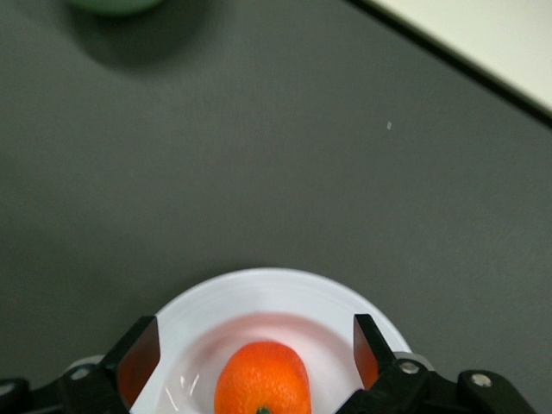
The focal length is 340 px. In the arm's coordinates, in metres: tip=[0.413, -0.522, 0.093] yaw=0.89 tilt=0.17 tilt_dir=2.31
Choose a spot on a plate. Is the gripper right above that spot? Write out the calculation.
Plate: at (299, 310)
Spot straight below the gripper: (261, 306)
Error right in the picture ~ 0.027 m
Error up in the picture ~ -0.004 m
Picture right, in the arm's axes = (cos(yaw), sin(yaw)) = (cos(0.89), sin(0.89)) = (0.629, 0.777)
Picture up, in the arm's axes = (-sin(yaw), cos(yaw)) = (-0.777, 0.629)
Move = error right * picture right + error up * picture up = 0.027 * (0.629, 0.777) + (-0.004) * (-0.777, 0.629) = (0.020, 0.018) m
Target = tip + move = (0.413, -0.522) + (0.020, 0.018) = (0.433, -0.504) m
Distance to move = sqrt(0.020**2 + 0.018**2) = 0.027 m
Lined up (within 0.02 m)? 0.027 >= 0.02, so no
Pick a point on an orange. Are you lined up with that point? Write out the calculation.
Orange: at (263, 379)
Spot straight below the gripper: (261, 306)
Error right in the picture ~ 0.002 m
Error up in the picture ~ -0.036 m
Picture right, in the arm's axes = (cos(yaw), sin(yaw)) = (cos(0.89), sin(0.89)) = (0.629, 0.777)
Picture up, in the arm's axes = (-sin(yaw), cos(yaw)) = (-0.777, 0.629)
Move = error right * picture right + error up * picture up = 0.002 * (0.629, 0.777) + (-0.036) * (-0.777, 0.629) = (0.029, -0.021) m
Target = tip + move = (0.413, -0.522) + (0.029, -0.021) = (0.442, -0.543) m
Distance to move = sqrt(0.029**2 + (-0.021)**2) = 0.036 m
Lined up (within 0.02 m)? 0.036 >= 0.02, so no
